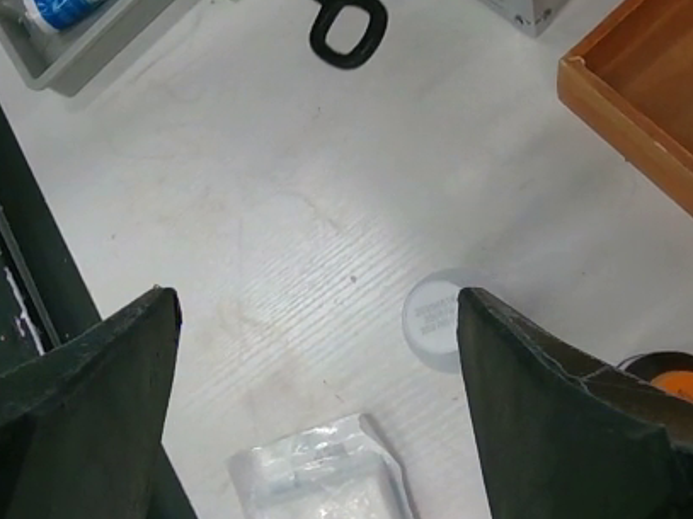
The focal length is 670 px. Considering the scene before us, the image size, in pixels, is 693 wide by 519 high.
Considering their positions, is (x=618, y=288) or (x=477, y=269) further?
(x=477, y=269)

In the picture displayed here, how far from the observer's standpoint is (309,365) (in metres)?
0.376

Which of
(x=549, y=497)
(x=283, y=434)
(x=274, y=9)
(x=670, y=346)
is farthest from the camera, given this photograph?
(x=274, y=9)

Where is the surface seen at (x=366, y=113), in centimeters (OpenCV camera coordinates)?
(1.2, -8.7, 38.9)

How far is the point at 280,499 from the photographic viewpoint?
36.2cm

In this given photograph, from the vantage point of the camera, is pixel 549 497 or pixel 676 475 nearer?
pixel 676 475

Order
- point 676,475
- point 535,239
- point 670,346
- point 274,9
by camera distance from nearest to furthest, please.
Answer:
point 676,475, point 670,346, point 535,239, point 274,9

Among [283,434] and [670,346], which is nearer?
[670,346]

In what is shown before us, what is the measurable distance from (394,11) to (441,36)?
35 millimetres

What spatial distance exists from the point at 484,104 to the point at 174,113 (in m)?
0.200

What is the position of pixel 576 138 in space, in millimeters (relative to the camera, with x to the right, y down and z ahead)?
(121, -64, 352)

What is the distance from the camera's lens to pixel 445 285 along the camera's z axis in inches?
10.29

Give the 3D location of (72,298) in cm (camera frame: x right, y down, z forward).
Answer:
(-18.2, 2.6, 43.7)

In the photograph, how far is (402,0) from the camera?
394mm

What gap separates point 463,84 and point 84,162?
0.848ft

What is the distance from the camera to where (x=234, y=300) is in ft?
1.299

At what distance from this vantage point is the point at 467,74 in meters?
0.375

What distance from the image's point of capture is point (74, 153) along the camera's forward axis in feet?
1.477

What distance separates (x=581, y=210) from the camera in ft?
1.133

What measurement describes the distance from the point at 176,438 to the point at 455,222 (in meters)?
0.205

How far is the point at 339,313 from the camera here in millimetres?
375

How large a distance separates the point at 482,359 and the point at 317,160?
0.921 feet

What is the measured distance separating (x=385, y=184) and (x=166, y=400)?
260 millimetres
